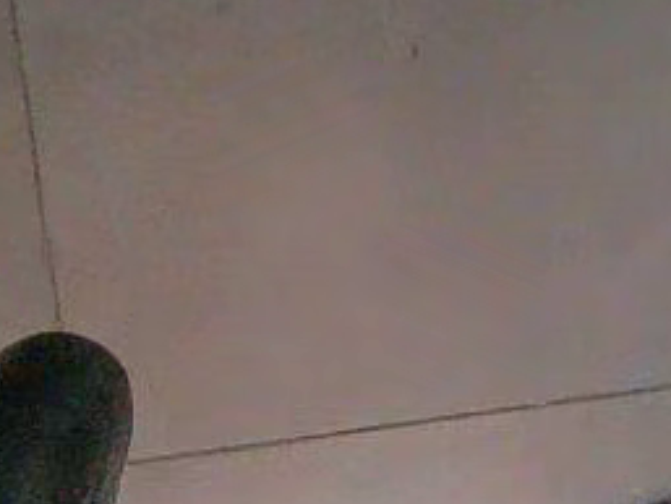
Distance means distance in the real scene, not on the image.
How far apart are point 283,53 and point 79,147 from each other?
13.9 centimetres

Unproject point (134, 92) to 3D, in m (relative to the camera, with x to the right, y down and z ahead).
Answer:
(-0.122, -0.096, 0.669)

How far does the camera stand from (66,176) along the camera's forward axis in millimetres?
672

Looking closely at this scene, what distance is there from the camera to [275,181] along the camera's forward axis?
2.121 ft

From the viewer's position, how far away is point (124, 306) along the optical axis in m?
0.659

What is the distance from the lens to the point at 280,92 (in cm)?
65.0

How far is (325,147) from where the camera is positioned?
25.28 inches

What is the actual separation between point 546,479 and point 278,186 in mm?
234

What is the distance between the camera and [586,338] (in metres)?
0.603

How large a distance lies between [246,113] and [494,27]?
0.155 metres

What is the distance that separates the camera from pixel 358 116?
64.0 cm

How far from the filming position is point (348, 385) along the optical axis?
624 mm

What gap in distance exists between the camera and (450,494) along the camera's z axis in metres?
0.612

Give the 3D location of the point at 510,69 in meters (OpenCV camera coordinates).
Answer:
(0.101, -0.105, 0.624)

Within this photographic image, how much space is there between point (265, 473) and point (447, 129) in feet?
0.757

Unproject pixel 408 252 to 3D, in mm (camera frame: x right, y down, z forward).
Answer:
(43, 0, 626)

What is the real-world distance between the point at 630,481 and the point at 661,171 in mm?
178

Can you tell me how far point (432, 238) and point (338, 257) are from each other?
56 millimetres
